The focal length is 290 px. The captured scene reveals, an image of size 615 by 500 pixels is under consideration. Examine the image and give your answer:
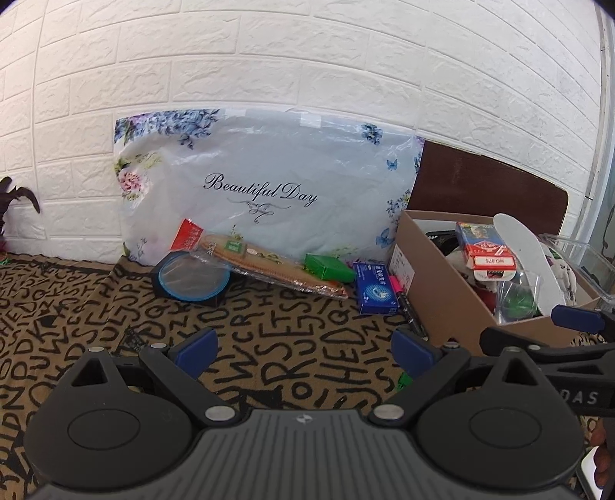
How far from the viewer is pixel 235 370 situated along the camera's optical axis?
11.02 inches

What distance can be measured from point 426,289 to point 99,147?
1.749 feet

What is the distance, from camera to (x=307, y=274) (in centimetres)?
40.6

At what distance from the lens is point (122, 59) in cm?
28.1

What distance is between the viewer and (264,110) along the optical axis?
0.35 metres

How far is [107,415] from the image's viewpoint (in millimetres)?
49

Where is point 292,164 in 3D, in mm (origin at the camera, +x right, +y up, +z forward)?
(-15, 134, 384)

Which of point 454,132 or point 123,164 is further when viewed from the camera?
point 454,132

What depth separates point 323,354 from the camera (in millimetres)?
316

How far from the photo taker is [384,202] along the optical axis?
0.42 m

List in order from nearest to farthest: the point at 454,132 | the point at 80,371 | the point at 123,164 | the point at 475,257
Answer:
the point at 80,371 → the point at 475,257 → the point at 123,164 → the point at 454,132

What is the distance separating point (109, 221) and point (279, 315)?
33.4 cm

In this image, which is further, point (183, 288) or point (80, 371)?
point (183, 288)

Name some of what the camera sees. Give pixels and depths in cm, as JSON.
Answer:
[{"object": "marker", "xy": [404, 300], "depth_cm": 39.5}, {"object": "mat", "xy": [308, 346], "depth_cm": 32.2}]

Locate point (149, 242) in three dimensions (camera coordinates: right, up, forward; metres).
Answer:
(-0.260, 0.030, 0.434)

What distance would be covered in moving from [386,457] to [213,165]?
0.40m

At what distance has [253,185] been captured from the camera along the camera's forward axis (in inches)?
15.53

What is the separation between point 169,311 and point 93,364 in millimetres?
287
